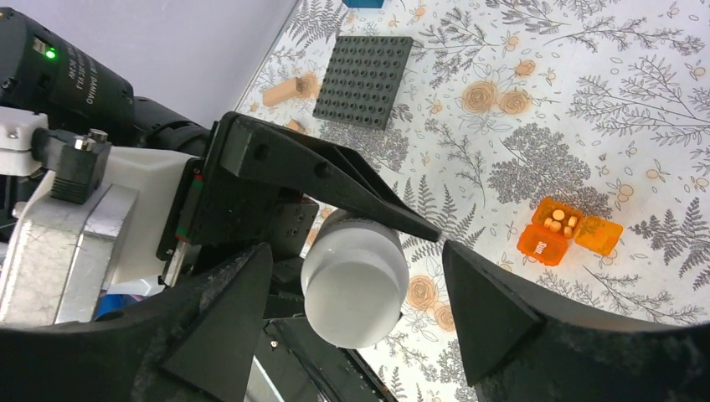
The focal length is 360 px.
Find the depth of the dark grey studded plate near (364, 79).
0.506 meters.
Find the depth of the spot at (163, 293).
0.094 meters.
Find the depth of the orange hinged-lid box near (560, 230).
0.342 meters.
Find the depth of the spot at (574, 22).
0.377 meters.
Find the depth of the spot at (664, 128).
0.324 meters.
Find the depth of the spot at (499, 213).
0.389 meters.
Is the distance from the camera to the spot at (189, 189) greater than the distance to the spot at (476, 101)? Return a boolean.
False
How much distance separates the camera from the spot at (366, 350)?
0.449 meters.
